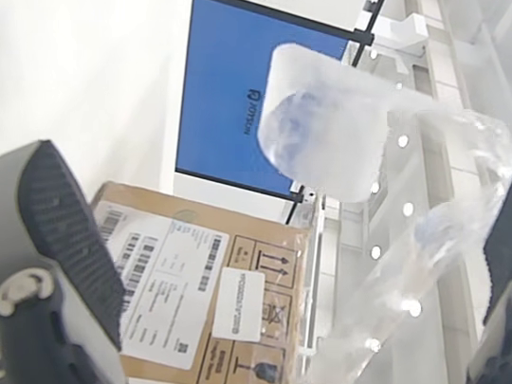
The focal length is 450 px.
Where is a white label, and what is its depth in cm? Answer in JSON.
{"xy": [240, 290], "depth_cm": 29.8}
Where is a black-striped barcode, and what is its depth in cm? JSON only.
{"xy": [148, 245], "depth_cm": 30.1}
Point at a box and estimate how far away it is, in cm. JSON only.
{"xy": [210, 324], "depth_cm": 27.5}
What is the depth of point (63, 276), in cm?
8.5
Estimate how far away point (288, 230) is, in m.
0.345
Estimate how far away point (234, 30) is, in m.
2.589
